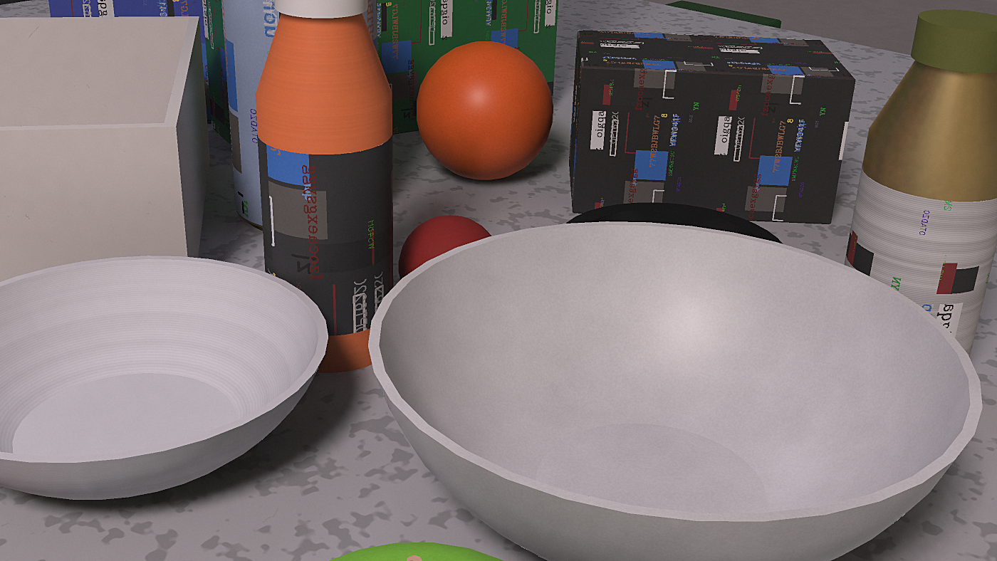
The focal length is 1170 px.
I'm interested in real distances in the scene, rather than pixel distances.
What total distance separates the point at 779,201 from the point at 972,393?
9.87 inches

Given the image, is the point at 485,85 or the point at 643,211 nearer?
the point at 643,211

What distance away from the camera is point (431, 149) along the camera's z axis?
57.3 centimetres

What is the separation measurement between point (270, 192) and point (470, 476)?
0.154 m

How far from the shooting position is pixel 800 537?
10.33 inches

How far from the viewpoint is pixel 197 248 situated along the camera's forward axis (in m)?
0.496

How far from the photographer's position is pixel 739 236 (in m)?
0.397

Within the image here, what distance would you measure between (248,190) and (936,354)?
302 mm

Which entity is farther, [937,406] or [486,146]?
[486,146]

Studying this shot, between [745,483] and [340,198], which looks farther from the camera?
[340,198]

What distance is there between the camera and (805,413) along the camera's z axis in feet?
1.216

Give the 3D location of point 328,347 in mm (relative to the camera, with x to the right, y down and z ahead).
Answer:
(-60, 24, 409)

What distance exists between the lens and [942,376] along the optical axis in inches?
13.01

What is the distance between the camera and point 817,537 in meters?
0.265

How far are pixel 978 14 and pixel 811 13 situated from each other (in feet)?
13.284

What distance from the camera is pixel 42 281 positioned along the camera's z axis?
0.398 metres

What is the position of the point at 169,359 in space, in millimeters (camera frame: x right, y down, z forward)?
(-114, 27, 404)
